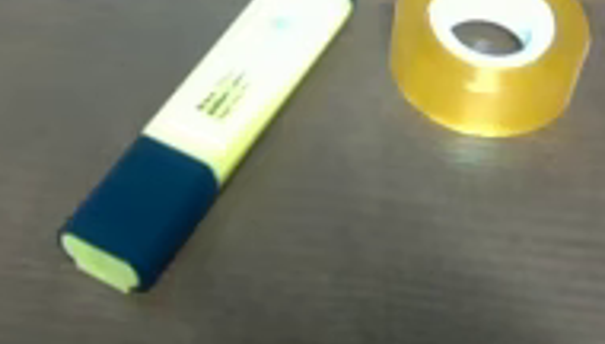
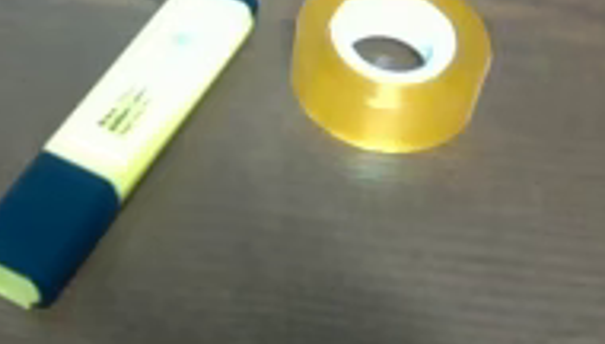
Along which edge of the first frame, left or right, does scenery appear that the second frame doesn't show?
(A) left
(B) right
(A)
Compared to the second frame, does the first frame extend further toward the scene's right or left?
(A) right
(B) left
(B)
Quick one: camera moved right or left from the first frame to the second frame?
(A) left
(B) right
(B)
